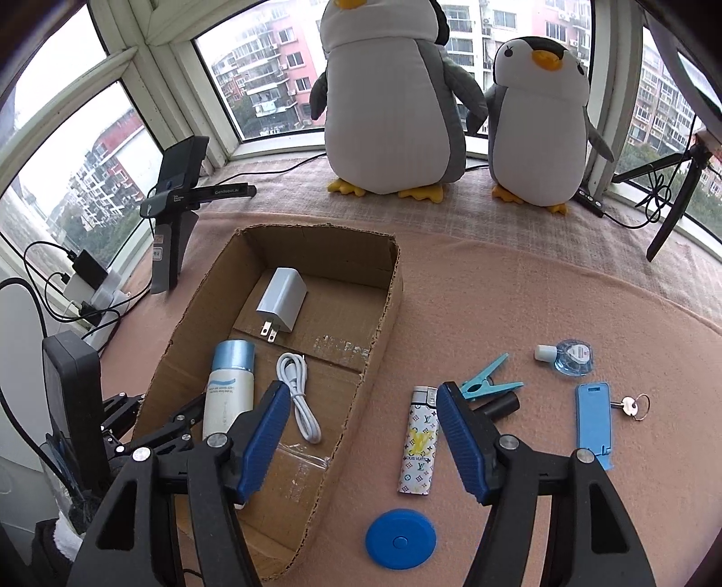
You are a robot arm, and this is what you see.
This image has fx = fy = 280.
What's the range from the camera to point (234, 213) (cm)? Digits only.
38.2
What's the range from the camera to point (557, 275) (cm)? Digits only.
23.6
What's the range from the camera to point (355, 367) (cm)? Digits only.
22.4
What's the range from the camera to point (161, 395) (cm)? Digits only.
18.6
